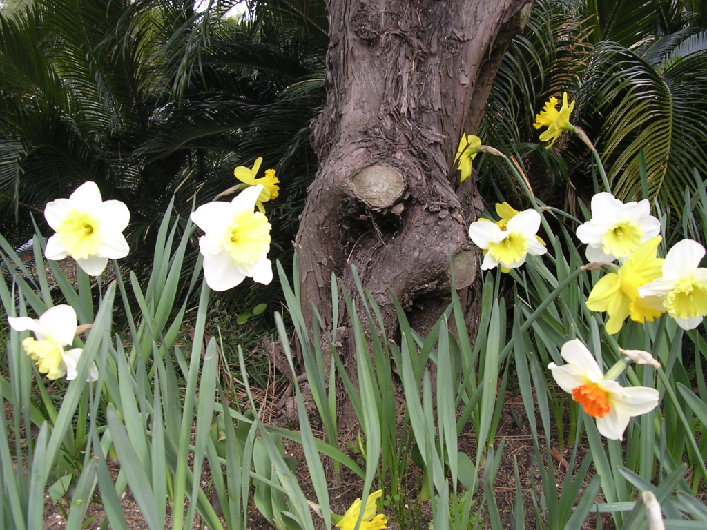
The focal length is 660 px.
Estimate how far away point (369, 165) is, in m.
0.94
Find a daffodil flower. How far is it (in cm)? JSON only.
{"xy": [601, 389], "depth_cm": 54.8}
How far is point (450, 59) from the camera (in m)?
1.03
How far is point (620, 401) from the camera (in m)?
0.56
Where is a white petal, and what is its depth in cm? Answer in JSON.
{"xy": [212, 216], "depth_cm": 60.6}
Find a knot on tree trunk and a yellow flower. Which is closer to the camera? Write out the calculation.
Knot on tree trunk: at (379, 185), depth ~ 93.6 cm
Yellow flower: at (234, 241), depth ~ 61.0 cm
Depths: 61.0 < 93.6
Answer: yellow flower
